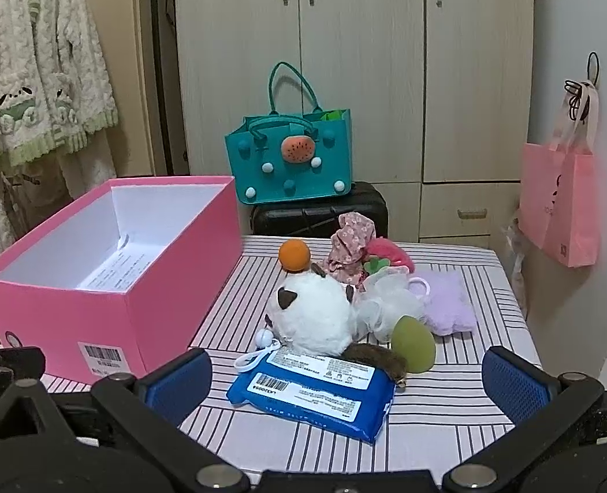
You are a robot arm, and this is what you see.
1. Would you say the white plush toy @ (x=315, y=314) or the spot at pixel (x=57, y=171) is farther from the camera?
The spot at pixel (x=57, y=171).
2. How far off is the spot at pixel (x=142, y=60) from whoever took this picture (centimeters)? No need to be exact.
123cm.
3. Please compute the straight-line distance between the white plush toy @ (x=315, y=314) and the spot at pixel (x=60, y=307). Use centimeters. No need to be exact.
22cm.
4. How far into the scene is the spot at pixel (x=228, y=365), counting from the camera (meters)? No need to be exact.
0.39m.
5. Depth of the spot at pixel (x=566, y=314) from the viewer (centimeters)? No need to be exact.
98cm.
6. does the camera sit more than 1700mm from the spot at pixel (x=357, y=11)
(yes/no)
No.
